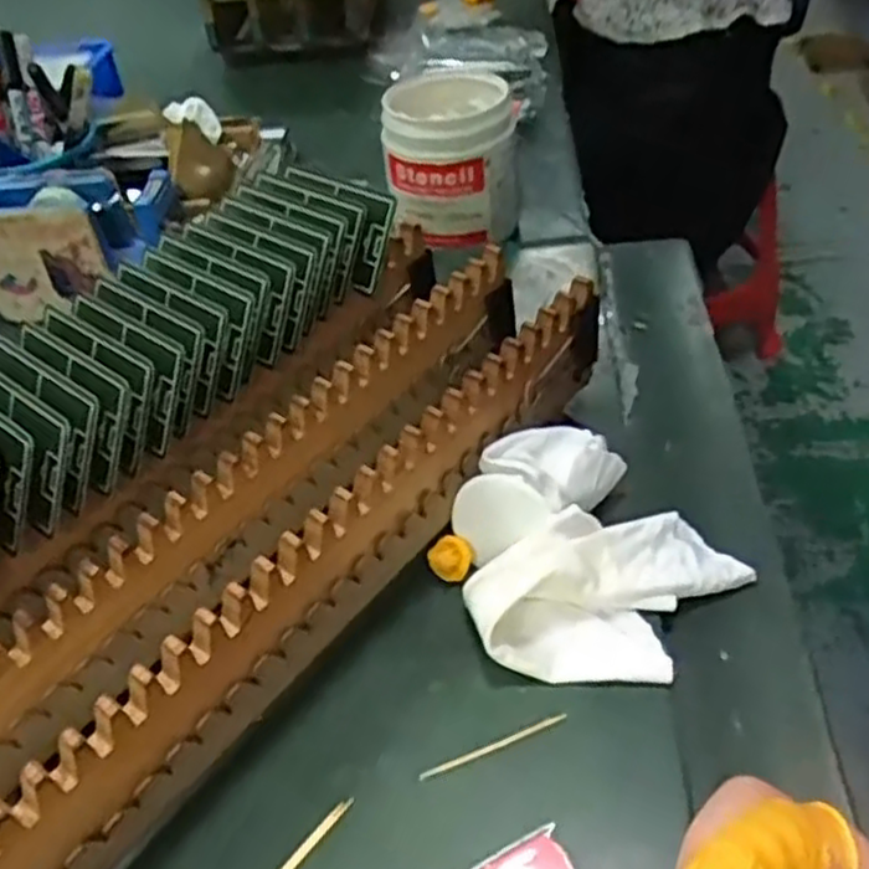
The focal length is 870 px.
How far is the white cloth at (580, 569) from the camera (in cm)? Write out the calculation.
Endpoints: (457, 494), (673, 682)
True size ≈ 12.5 cm
Size in pixels = √((673 − 457)² + (682 − 494)²) = 286 px
Distance from the camera = focal length × true size / size in pixels = 870 × 12.5 / 286 = 38.0 cm
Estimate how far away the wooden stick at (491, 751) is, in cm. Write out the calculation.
Endpoints: (418, 779), (566, 715)
True size ≈ 6.4 cm
Size in pixels = √((566 − 418)² + (779 − 715)²) = 161 px
Distance from the camera = focal length × true size / size in pixels = 870 × 6.4 / 161 = 34.6 cm
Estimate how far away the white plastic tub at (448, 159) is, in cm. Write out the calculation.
Endpoints: (448, 69), (448, 247)
True size ≈ 13.0 cm
Size in pixels = 247 − 69 = 178 px
Distance from the camera = focal length × true size / size in pixels = 870 × 13.0 / 178 = 63.5 cm
